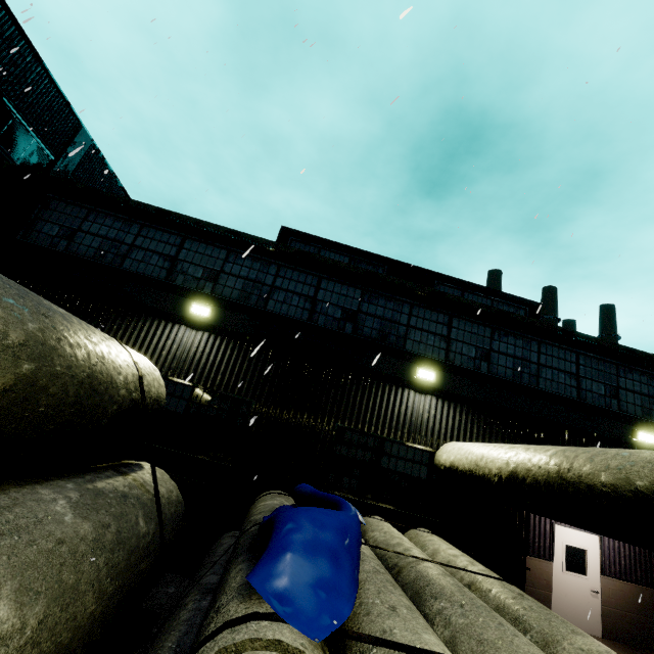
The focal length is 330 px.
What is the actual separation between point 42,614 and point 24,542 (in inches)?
19.7

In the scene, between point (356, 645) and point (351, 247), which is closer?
point (356, 645)

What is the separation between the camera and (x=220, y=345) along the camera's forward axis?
8094 mm

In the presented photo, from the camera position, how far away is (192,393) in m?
7.80

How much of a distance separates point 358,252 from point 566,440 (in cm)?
891

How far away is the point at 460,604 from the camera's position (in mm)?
3438

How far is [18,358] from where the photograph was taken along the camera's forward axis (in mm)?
2639

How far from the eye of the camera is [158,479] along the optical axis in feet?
17.0

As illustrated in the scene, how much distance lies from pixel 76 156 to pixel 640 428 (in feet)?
85.2

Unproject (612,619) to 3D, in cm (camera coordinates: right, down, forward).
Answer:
(800, 820, 916)

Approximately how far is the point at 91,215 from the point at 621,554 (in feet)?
59.3

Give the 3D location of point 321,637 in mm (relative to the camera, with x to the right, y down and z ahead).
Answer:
(-35, 1952, 2059)

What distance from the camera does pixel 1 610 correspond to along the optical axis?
198 centimetres

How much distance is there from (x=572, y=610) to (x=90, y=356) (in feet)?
43.8

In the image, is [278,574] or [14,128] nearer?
[278,574]

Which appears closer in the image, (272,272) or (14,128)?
(272,272)

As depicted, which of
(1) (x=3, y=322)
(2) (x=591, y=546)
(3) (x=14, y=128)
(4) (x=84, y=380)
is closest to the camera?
(1) (x=3, y=322)

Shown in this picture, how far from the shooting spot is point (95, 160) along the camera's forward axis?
18.8 m

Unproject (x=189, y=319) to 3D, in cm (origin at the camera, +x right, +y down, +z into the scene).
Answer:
(-344, -19, 820)

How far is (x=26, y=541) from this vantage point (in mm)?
2404

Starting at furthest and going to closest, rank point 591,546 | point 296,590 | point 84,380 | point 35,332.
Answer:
point 591,546 > point 84,380 > point 35,332 > point 296,590

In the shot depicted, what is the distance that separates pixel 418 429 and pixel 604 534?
425cm

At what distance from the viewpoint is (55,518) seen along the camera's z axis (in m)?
2.81
